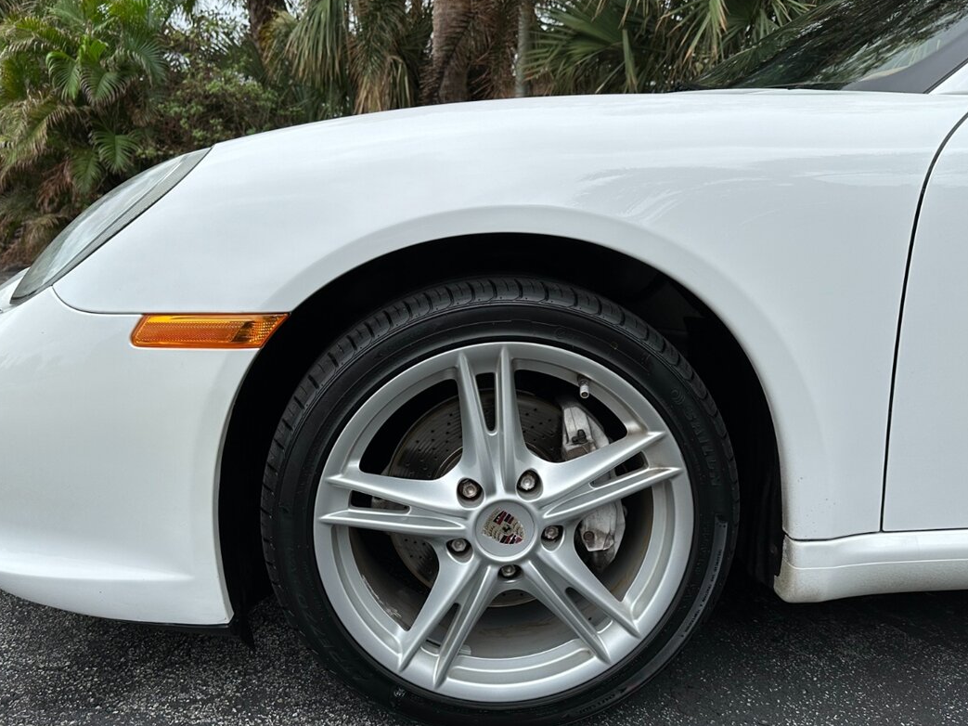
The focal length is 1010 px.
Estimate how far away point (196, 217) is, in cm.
132.8
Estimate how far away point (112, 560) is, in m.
1.375
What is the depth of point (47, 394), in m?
1.329
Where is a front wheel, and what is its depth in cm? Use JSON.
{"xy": [497, 507], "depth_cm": 136.9}
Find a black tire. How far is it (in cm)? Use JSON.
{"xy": [430, 338], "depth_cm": 133.3}
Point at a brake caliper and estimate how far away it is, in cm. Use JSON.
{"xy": [604, 516], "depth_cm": 147.2}
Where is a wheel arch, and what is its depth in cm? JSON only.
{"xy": [484, 262], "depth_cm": 148.0}
